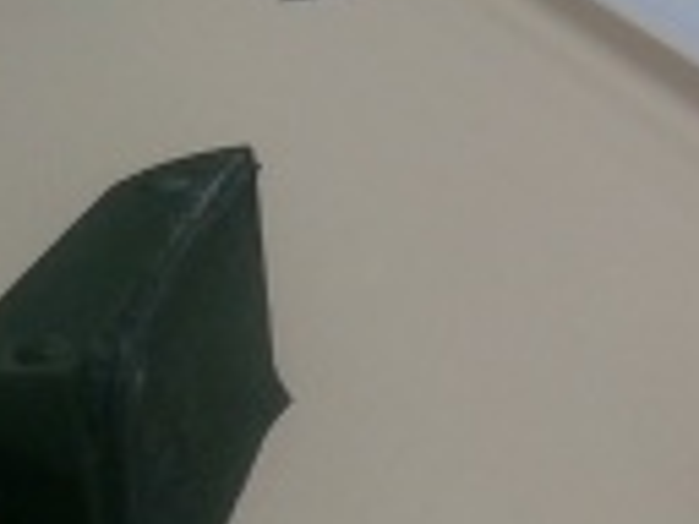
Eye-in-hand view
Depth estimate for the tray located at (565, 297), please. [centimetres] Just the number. 25.3
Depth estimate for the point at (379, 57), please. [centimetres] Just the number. 33.6
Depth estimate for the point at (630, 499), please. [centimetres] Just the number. 21.3
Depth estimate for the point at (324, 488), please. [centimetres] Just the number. 23.5
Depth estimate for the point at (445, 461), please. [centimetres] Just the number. 23.1
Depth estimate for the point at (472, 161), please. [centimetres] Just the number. 29.4
